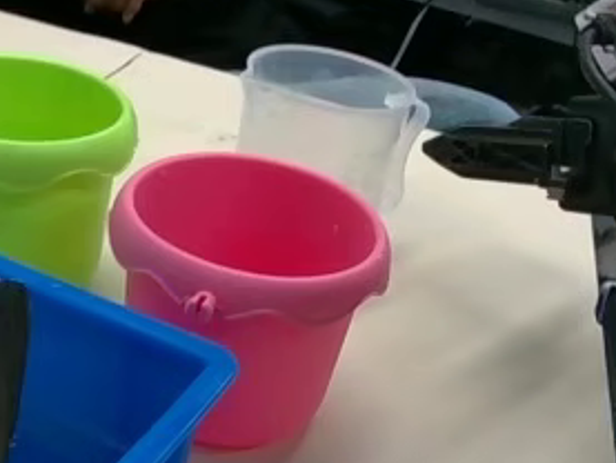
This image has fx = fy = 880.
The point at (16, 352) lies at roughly 9.6 cm from the camera.
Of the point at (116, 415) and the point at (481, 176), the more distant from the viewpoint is the point at (481, 176).
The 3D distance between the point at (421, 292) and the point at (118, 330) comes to 24.0 cm.
